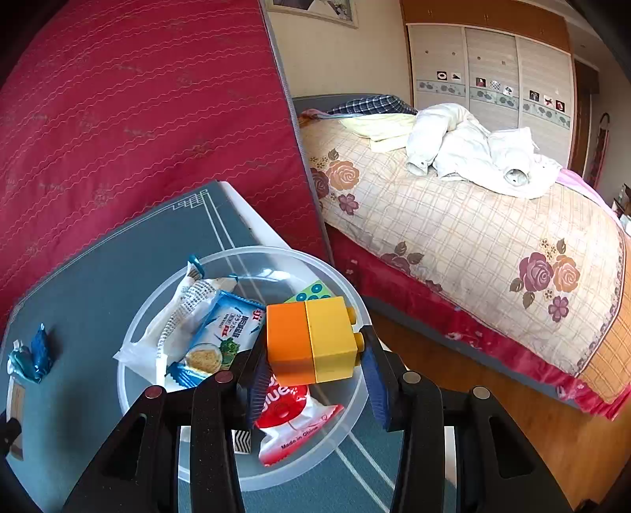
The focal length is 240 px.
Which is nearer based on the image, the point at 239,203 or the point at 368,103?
the point at 239,203

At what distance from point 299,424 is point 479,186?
844 millimetres

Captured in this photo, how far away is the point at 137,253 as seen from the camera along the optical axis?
0.336 meters

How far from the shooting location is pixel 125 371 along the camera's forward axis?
15.0 cm

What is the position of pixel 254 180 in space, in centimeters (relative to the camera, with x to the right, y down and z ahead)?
(-17.9, -26.0, 67.1)

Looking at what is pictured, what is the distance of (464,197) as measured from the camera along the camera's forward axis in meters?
0.664

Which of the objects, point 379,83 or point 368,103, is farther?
point 379,83

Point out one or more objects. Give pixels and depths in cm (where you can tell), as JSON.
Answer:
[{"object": "blue biscuit packet", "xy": [221, 339], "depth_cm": 16.3}, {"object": "clear plastic bowl", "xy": [252, 470]}, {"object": "white wrapper", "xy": [177, 315], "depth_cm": 18.1}, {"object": "bed", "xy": [473, 221], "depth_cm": 64.9}, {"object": "red glue packet", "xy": [291, 418], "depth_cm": 13.4}]

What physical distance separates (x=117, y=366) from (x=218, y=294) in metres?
0.158

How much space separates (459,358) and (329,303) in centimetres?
94.5

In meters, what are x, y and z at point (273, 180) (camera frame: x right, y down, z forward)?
(-0.130, -0.265, 0.701)

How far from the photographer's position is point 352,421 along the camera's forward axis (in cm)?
12.4

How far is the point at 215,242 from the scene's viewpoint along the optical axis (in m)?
0.329

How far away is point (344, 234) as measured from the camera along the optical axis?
91.3cm

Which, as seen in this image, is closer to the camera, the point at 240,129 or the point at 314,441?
the point at 314,441

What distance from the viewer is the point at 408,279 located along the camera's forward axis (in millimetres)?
808

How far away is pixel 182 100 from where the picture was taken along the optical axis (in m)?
0.477

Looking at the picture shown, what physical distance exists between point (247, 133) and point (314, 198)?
30.9cm
